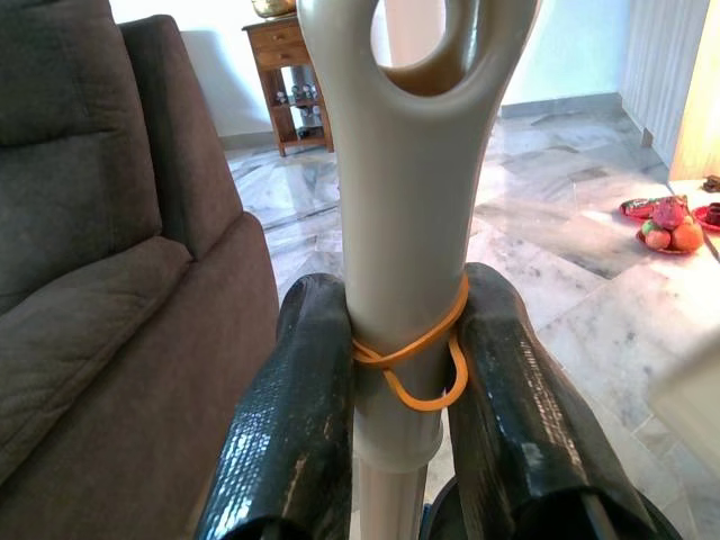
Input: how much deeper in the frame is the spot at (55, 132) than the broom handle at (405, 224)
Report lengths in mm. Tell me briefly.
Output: 714 mm, approximately.
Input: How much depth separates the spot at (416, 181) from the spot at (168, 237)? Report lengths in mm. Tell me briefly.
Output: by 776 mm
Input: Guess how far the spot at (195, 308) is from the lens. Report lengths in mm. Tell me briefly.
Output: 824 mm.
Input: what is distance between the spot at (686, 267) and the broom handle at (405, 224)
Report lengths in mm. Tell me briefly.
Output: Estimated: 1569 mm.
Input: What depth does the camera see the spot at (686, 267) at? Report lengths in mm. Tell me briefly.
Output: Roughly 1330 mm from the viewpoint.
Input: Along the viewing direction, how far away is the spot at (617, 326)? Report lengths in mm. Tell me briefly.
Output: About 1184 mm from the camera.
